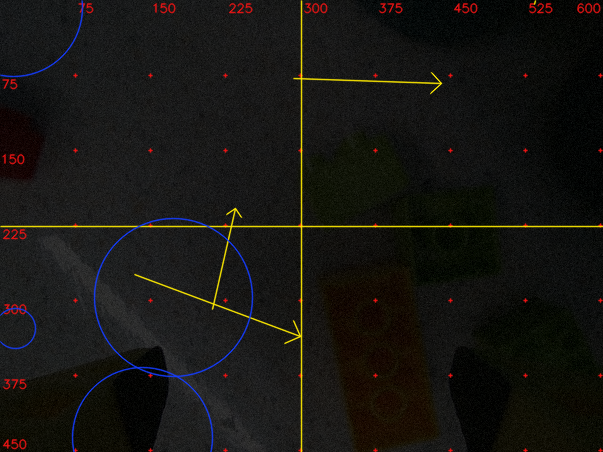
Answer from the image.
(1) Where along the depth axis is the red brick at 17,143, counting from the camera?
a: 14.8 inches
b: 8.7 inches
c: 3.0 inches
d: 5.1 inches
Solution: d: 5.1 inches
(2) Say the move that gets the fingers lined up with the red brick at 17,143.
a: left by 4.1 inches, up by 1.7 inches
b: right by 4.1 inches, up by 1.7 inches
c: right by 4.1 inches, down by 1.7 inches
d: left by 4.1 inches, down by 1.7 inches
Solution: a: left by 4.1 inches, up by 1.7 inches
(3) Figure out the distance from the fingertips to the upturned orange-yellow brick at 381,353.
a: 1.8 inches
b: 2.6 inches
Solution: a: 1.8 inches
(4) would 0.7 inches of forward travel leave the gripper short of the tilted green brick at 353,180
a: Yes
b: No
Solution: a: Yes
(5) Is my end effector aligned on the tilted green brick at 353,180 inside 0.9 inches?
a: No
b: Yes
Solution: a: No
